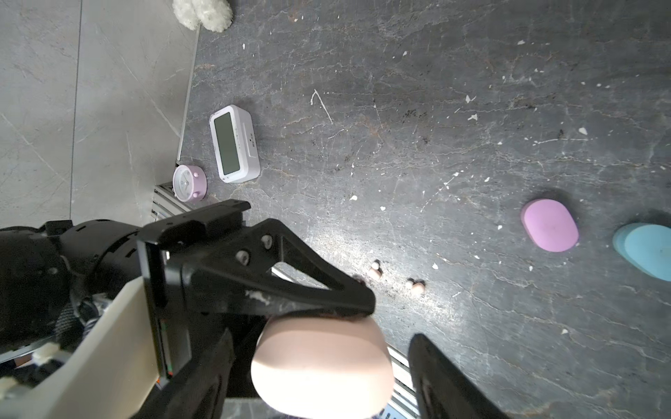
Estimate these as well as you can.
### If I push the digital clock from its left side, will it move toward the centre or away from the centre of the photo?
Toward the centre.

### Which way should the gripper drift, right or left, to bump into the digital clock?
Left.

